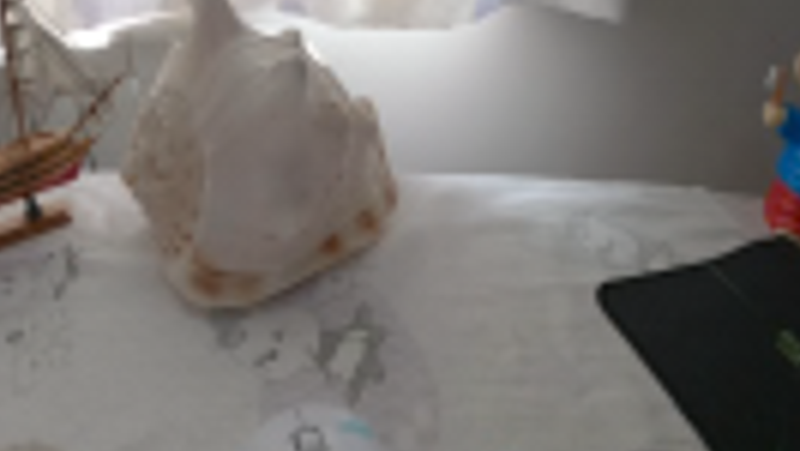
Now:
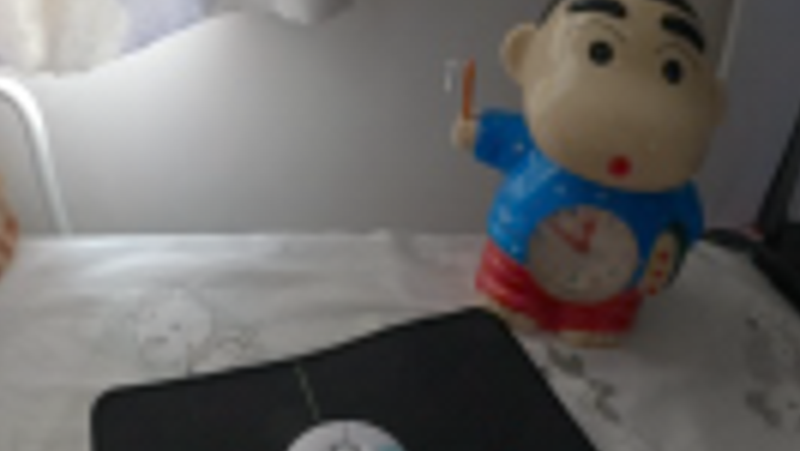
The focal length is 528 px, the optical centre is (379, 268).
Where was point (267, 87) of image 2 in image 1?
[544, 71]
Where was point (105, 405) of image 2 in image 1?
[603, 293]
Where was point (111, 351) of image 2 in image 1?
[575, 257]
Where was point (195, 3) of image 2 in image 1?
out of view
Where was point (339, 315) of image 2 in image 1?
[712, 236]
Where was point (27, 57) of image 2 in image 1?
[343, 10]
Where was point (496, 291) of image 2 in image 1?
[789, 224]
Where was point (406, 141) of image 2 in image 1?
[646, 127]
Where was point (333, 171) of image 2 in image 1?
[587, 149]
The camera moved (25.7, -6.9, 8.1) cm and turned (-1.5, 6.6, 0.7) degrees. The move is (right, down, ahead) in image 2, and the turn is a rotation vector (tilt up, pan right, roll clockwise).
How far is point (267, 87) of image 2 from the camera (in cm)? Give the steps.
In image 1: (544, 71)
Lens distortion: too large to triangulate
Depth ~ 54.7 cm
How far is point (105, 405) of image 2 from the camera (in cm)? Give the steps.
In image 1: (603, 293)
Lens distortion: too large to triangulate
Depth ~ 25.4 cm
